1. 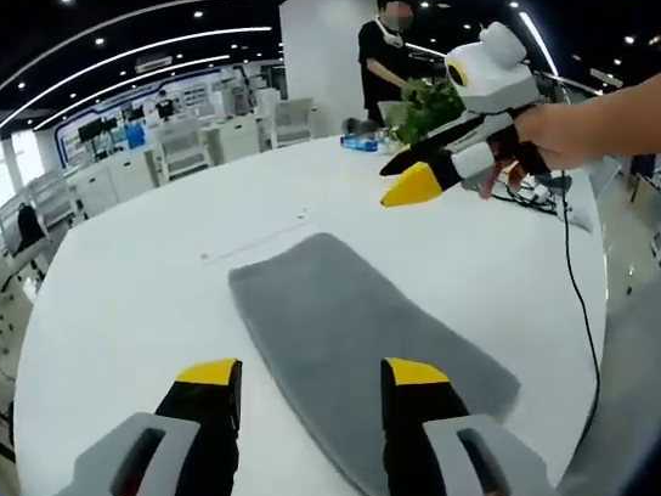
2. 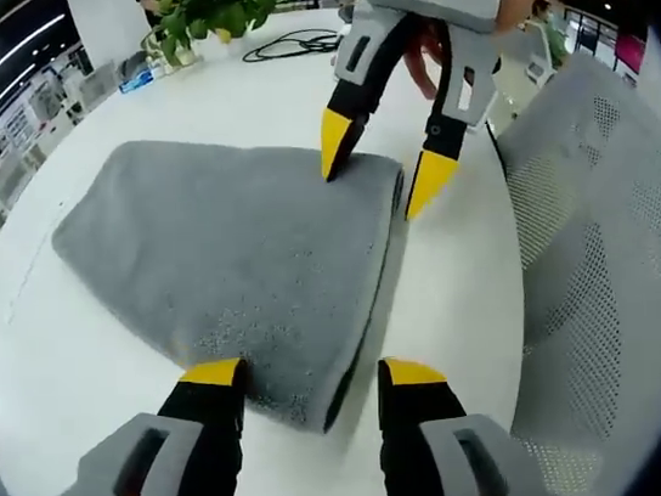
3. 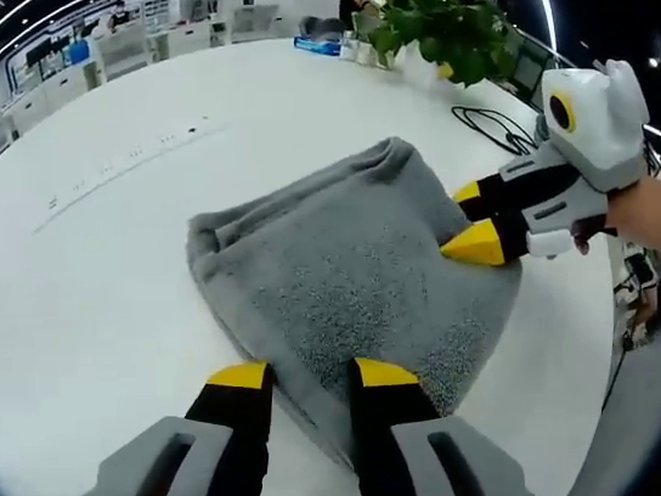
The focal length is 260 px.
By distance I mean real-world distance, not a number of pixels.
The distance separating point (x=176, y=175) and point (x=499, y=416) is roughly 0.335 m.
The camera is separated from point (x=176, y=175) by 0.207 m.
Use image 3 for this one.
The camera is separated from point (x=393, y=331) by 0.130 m.
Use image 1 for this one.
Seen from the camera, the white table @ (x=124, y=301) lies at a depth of 0.322 m.
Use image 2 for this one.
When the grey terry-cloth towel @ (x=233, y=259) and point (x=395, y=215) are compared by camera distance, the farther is point (x=395, y=215).
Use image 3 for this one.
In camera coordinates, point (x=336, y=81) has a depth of 0.423 m.
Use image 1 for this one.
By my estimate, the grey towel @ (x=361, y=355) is 0.259 m from the camera.
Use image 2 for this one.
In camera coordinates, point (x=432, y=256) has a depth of 0.162 m.
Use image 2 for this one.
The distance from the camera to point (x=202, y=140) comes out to 0.259 m.
